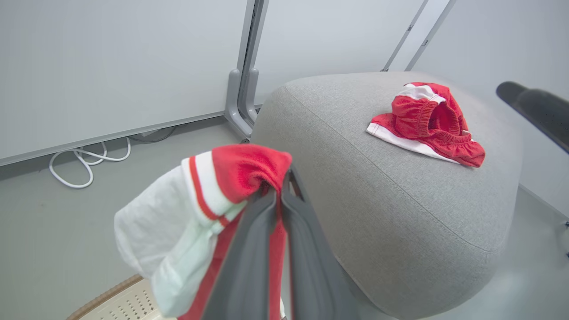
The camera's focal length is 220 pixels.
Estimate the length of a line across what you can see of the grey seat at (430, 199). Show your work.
Actual size ≈ 52.8 cm
Opposite edges: (341, 75), (489, 280)
Size in the image = √((489 - 341)² + (280 - 75)²) = 253 px
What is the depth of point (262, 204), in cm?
7.4
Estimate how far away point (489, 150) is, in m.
0.506
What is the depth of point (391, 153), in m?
0.387
